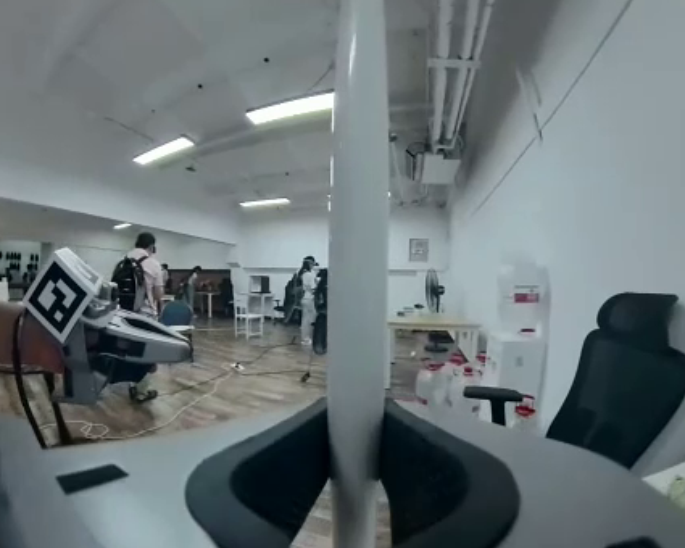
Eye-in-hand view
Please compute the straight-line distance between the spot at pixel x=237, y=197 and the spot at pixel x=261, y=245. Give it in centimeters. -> It comes to 144cm.
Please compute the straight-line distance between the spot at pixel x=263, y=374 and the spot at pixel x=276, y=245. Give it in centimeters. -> It comes to 395cm.
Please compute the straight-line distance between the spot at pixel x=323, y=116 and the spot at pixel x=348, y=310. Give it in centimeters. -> It comes to 399cm.
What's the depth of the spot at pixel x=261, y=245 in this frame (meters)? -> 6.32m or so.
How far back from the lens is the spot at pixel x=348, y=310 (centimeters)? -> 9cm from the camera.
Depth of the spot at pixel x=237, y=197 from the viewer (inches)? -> That's 241in.
